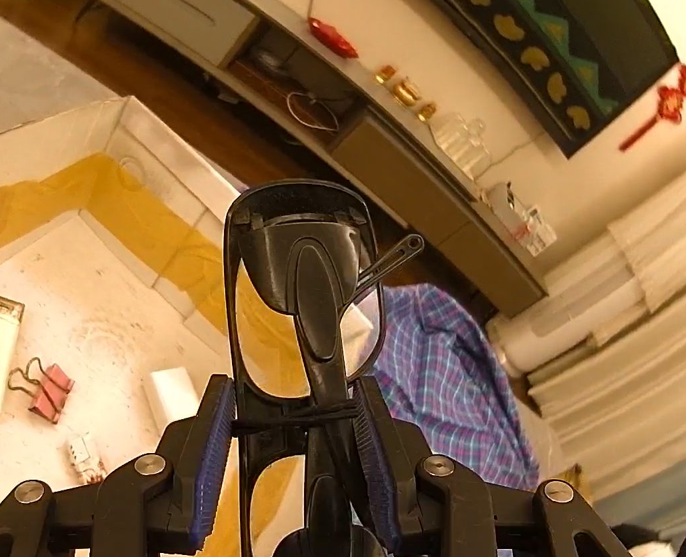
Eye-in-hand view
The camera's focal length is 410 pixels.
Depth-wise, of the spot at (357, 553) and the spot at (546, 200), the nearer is the spot at (357, 553).
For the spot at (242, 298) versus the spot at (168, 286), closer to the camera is the spot at (242, 298).
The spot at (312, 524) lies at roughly 9 cm from the camera.
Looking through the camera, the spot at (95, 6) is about 115 cm away.
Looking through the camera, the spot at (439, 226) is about 159 cm away.
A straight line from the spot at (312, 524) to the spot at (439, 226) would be 158 cm long.
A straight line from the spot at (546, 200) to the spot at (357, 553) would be 210 cm long.
